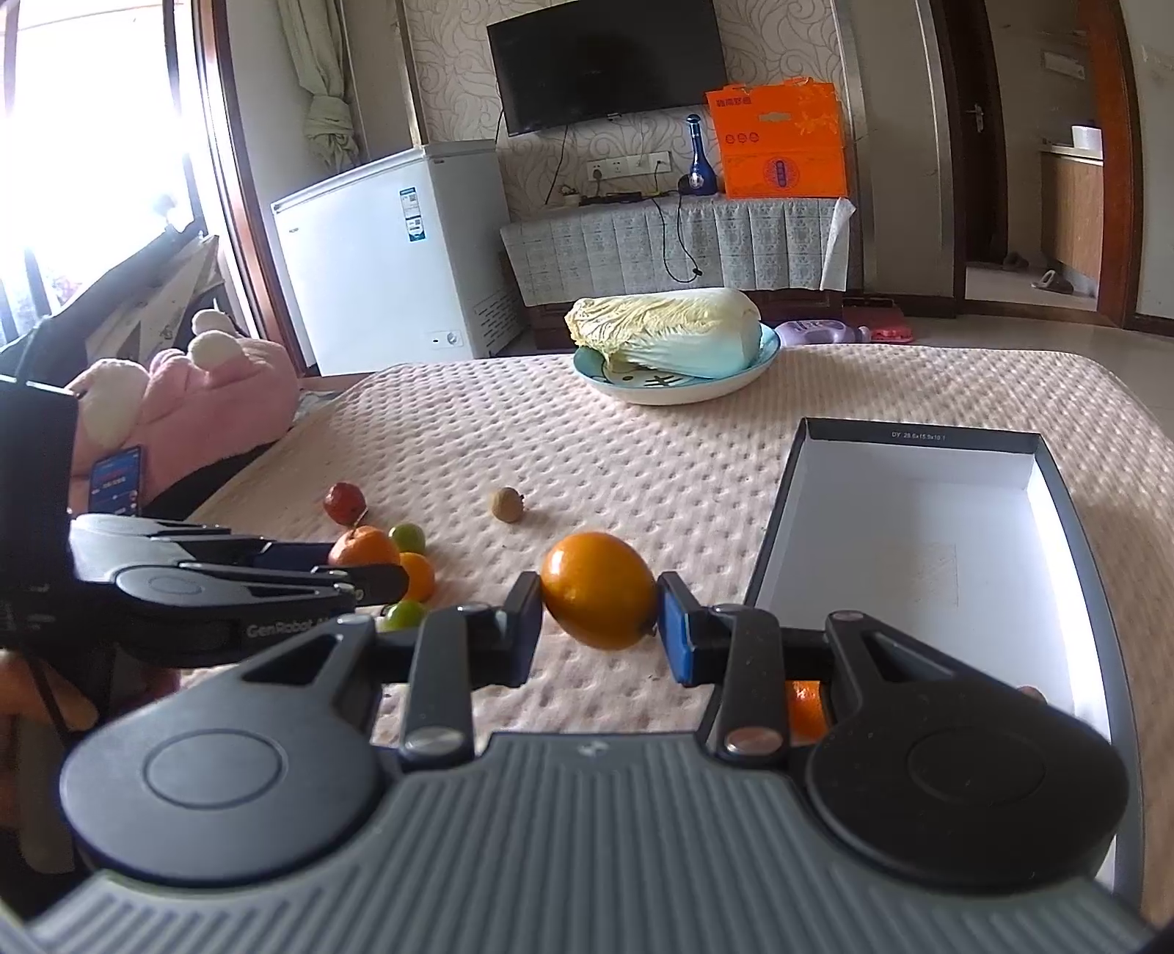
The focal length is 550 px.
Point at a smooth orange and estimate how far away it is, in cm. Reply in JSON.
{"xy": [600, 591], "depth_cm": 12.8}
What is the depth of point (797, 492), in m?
0.318
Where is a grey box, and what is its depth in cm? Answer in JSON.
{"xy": [1050, 474], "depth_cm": 24.0}
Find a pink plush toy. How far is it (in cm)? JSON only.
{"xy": [183, 395], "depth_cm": 46.4}
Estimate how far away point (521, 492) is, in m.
0.401
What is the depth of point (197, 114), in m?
1.477
